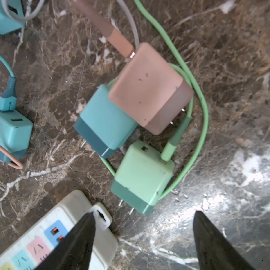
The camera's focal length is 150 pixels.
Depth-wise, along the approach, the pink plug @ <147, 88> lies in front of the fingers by 3.7 cm.
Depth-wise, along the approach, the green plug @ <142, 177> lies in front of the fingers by 3.0 cm.
